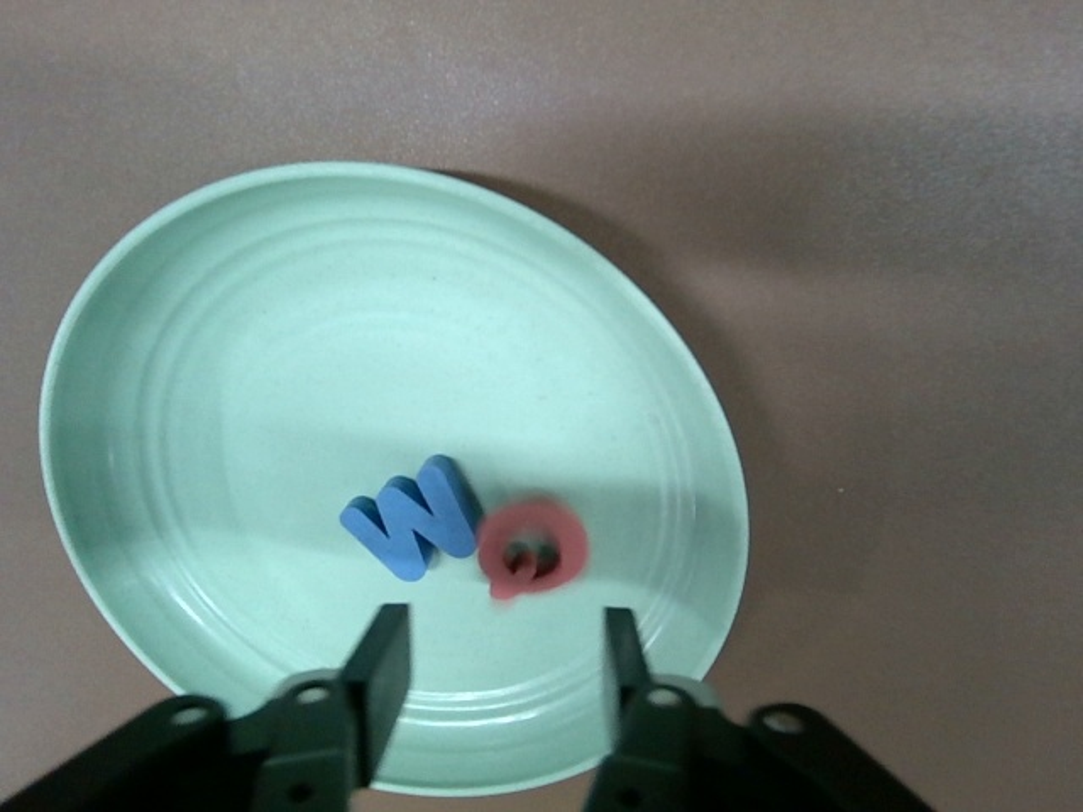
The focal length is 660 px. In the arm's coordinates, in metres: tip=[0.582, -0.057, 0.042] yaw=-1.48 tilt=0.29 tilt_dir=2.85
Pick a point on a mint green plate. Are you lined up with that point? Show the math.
Mint green plate: pixel (310, 329)
Where the gripper would land: (526, 572)
Offset right in the picture ≈ -0.059 m
Offset up in the picture ≈ 0.075 m
Picture right, in the arm's axes = (cos(yaw), sin(yaw)) = (cos(-1.48), sin(-1.48)) = (0.091, -0.996)
Picture up, in the arm's axes = (-sin(yaw), cos(yaw)) = (0.996, 0.091)
Move = offset right × picture right + offset up × picture up = -0.059 × (0.091, -0.996) + 0.075 × (0.996, 0.091) = (0.069, 0.066) m
New position = tip + move = (0.582, -0.057) + (0.069, 0.066) = (0.651, 0.009) m
Length of the move = √(0.069² + 0.066²) = 0.095 m
Lined up (within 0.02 m)? 0.095 ≥ 0.02, so no
